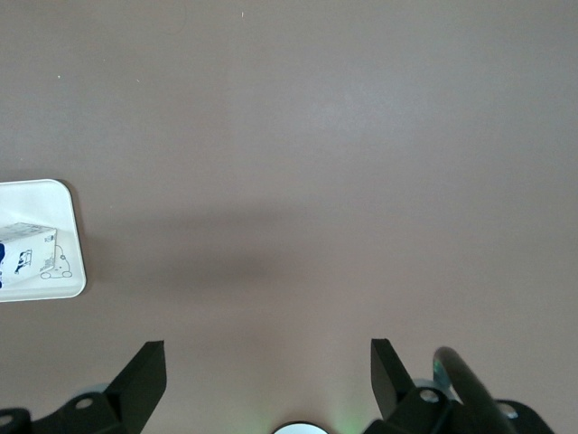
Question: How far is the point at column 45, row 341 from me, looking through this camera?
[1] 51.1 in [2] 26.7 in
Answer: [2] 26.7 in

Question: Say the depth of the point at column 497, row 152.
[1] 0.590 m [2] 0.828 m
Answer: [1] 0.590 m

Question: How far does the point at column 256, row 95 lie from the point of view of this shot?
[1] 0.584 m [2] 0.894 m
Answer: [1] 0.584 m

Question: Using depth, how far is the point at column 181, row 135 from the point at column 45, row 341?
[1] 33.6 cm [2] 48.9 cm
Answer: [2] 48.9 cm

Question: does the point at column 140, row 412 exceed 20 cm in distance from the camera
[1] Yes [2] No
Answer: [2] No

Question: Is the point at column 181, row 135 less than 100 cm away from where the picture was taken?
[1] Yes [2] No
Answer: [1] Yes

